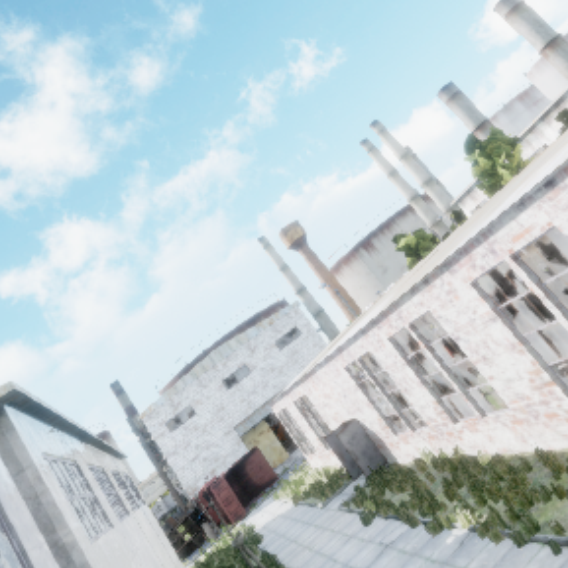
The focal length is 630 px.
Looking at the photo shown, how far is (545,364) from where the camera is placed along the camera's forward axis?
14.9m

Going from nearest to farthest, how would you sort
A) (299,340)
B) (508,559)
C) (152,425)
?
(508,559) < (152,425) < (299,340)

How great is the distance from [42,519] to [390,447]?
17.7 m

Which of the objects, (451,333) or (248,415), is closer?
(451,333)

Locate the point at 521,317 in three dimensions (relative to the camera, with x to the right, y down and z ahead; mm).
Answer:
(11870, 1326, 33056)

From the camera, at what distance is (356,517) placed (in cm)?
2487

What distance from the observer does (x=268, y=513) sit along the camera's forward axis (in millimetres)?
41845

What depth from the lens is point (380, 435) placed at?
27.7m

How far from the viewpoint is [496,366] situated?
16.5 meters

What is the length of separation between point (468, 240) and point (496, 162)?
25.6 meters

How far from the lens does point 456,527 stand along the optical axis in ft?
54.2

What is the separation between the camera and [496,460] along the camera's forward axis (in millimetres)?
17785

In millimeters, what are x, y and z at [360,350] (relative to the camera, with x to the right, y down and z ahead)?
(2724, 2173, 23792)

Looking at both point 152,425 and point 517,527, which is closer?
point 517,527

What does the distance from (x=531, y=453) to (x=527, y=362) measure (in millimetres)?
3540

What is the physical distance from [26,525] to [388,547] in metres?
12.5

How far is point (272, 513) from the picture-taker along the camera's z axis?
133 ft

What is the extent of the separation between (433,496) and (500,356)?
5726mm

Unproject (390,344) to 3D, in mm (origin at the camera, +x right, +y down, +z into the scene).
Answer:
(3379, 1745, 21210)

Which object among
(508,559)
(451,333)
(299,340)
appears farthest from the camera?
(299,340)

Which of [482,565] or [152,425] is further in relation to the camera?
[152,425]

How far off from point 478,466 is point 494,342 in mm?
4706

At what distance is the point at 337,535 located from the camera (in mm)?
24647
